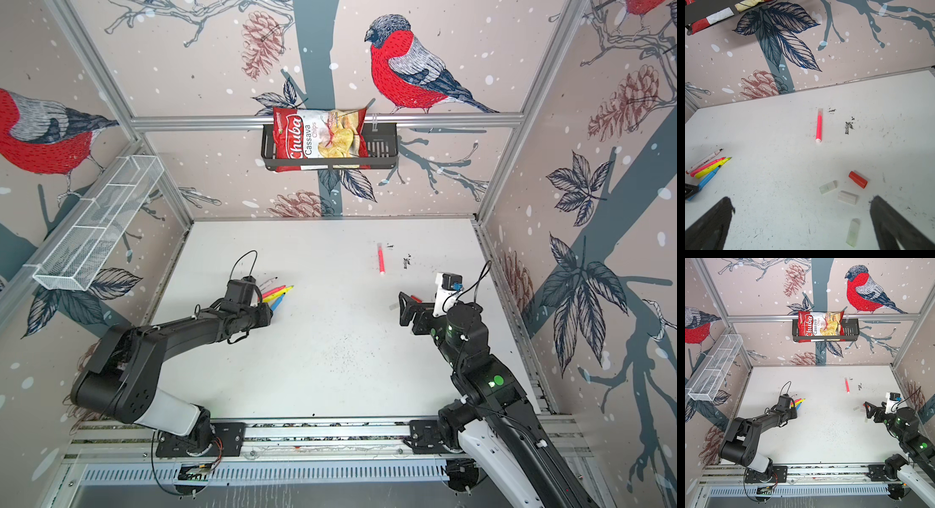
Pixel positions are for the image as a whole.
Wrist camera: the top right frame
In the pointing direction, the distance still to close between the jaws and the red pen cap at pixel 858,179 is 16.2cm.
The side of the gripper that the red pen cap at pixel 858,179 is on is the right.
